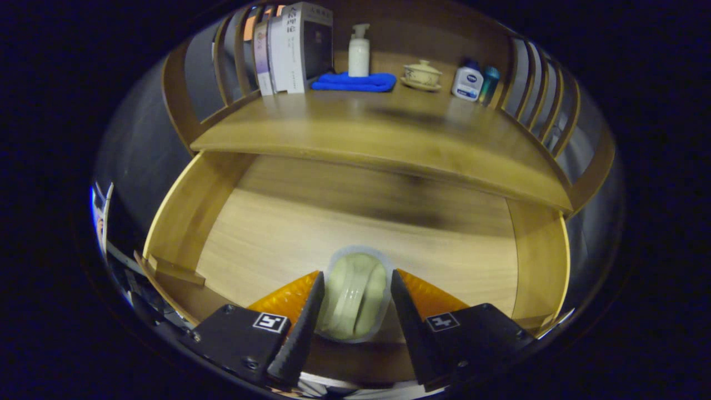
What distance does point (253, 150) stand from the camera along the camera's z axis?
14.3cm

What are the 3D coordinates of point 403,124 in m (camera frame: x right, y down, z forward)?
(0.045, -0.095, 0.168)

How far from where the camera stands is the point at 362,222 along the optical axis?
218mm

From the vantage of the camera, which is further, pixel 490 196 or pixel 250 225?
pixel 490 196

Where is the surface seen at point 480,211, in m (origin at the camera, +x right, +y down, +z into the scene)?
(0.183, 0.015, 0.230)

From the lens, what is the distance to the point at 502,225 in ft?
0.700

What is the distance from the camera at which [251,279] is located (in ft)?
0.533

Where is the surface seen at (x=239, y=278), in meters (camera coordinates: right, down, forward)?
(-0.147, 0.105, 0.160)

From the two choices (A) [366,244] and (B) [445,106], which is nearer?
(A) [366,244]

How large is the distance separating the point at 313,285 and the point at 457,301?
3.82 inches

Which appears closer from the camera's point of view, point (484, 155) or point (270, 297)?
point (270, 297)

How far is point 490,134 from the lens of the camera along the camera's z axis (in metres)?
0.182

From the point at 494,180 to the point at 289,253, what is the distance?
228 mm

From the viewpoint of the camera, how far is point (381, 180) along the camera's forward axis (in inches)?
10.36

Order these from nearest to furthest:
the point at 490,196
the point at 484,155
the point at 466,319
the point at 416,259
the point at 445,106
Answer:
the point at 466,319, the point at 484,155, the point at 416,259, the point at 445,106, the point at 490,196

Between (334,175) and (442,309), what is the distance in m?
0.241

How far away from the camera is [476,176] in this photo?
123 mm

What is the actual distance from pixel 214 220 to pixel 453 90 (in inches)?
21.63

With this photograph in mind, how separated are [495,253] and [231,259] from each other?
355mm

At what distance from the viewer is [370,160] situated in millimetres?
131

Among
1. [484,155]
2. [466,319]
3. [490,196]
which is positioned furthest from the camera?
[490,196]

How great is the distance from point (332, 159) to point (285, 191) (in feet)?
0.460

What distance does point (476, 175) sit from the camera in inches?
4.87
